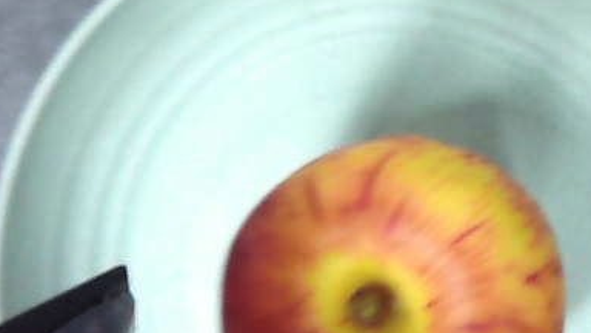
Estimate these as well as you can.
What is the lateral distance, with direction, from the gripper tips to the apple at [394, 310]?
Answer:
3 mm right
